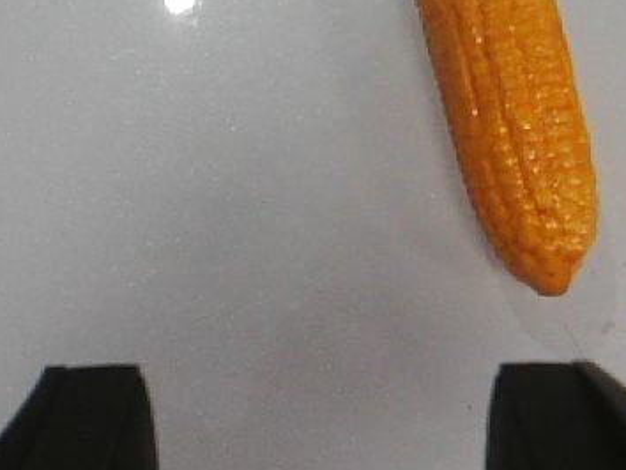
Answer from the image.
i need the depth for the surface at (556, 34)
274 millimetres
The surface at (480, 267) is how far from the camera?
296 millimetres
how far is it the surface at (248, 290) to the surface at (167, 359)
36 millimetres
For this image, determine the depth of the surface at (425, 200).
303 millimetres
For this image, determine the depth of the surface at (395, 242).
300 millimetres
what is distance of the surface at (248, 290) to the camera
299 millimetres
